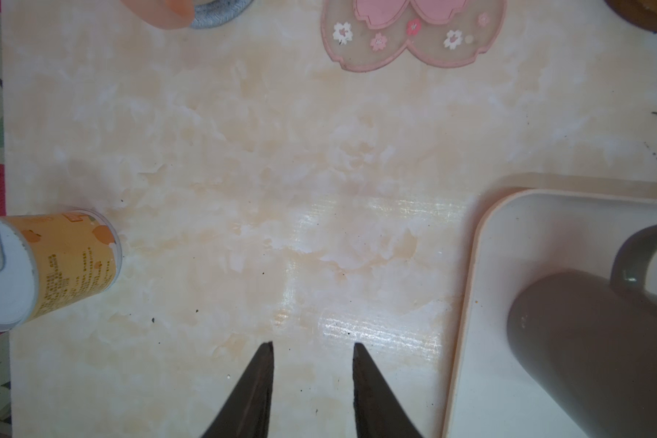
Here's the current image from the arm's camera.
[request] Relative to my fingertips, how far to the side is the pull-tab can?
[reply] About 7.1 inches left, I think.
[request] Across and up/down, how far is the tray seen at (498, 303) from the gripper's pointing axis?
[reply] It's 5.2 inches right and 1.7 inches down.
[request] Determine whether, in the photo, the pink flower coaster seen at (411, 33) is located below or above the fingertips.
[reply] The pink flower coaster seen at (411, 33) appears above the fingertips in the photo.
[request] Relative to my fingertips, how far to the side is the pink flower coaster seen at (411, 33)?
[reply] About 2.7 inches right, I think.
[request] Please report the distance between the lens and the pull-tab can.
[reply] It's about 6.4 inches away.
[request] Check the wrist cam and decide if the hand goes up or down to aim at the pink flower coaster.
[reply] Camera frame says up.
